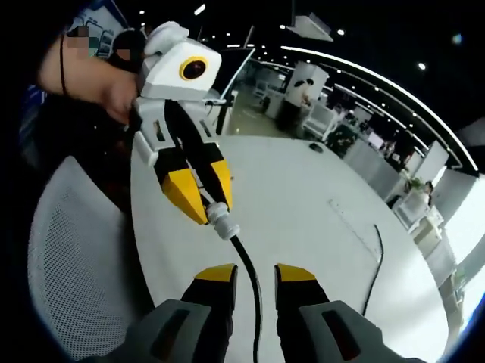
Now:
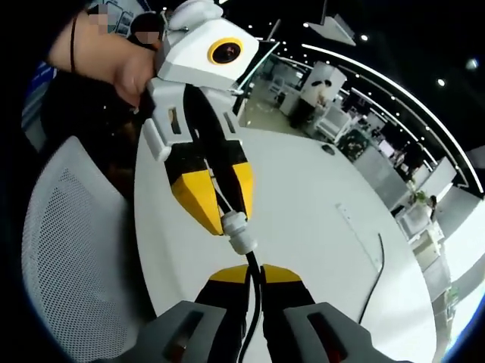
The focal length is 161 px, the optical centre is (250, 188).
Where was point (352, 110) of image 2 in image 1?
[338, 106]
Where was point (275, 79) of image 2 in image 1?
[258, 84]
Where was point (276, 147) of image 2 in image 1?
[263, 151]
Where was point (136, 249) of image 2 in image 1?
[136, 260]
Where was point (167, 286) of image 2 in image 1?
[168, 293]
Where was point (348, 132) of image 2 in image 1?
[336, 129]
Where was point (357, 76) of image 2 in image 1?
[338, 71]
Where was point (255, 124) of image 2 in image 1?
[243, 131]
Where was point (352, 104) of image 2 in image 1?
[337, 101]
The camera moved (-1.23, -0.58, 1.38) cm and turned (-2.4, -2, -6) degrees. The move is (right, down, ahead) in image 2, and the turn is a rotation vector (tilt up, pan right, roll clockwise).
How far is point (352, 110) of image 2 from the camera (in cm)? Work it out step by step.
Same point in image 1: (338, 106)
Lens distortion: too large to triangulate
Depth: about 261.3 cm
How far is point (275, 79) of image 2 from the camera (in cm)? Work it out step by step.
Same point in image 1: (258, 84)
Lens distortion: too large to triangulate
Depth: about 383.3 cm
